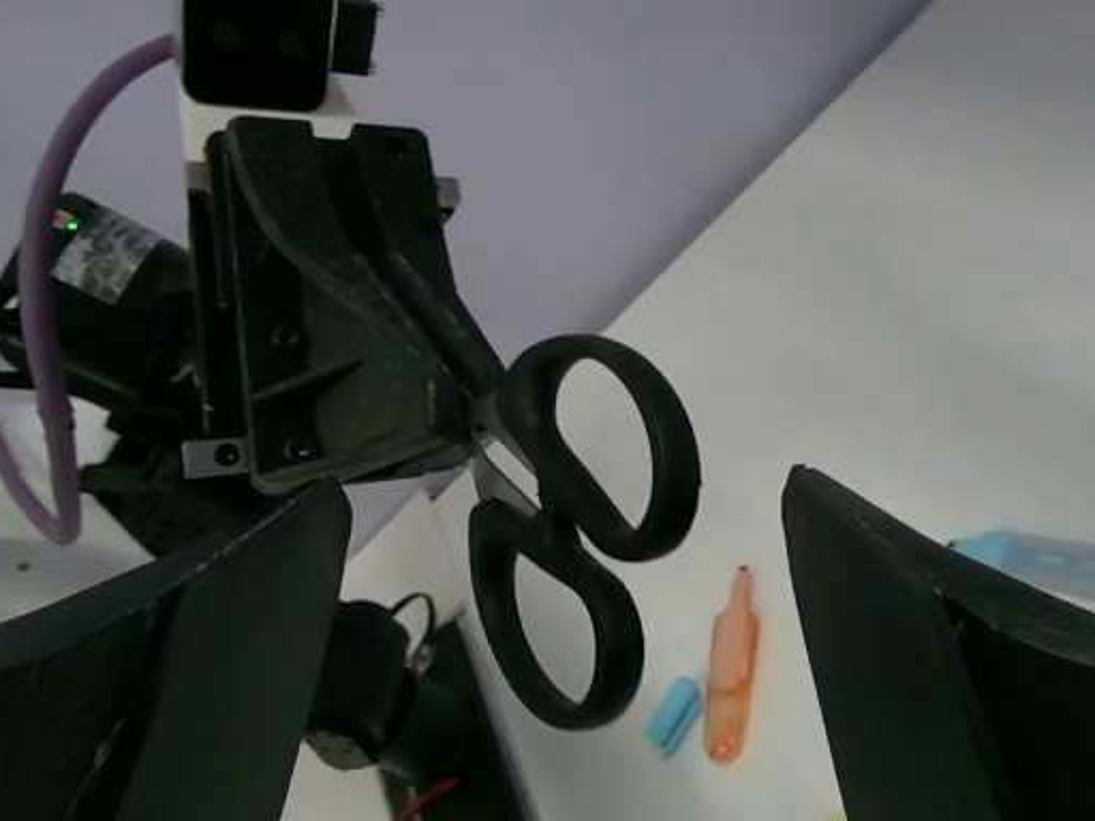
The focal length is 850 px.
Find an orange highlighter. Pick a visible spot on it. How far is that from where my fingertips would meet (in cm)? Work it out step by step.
Where the fingertips would meet: at (564, 492), depth ≈ 14.9 cm
Orange highlighter: at (734, 627), depth ≈ 48.3 cm
Forward = object depth - fingertip depth = 48.3 - 14.9 = 33.4 cm
Right of the fingertips ≈ 8.5 cm
Down from the fingertips ≈ 12.1 cm
Distance = √(forward² + right² + down²) = √(33.4² + 8.5² + 12.1²) = 36.5 cm
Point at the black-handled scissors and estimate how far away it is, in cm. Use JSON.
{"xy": [587, 514], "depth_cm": 14.7}
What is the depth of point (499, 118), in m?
0.715
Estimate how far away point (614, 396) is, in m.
0.720
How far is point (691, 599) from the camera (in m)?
0.531
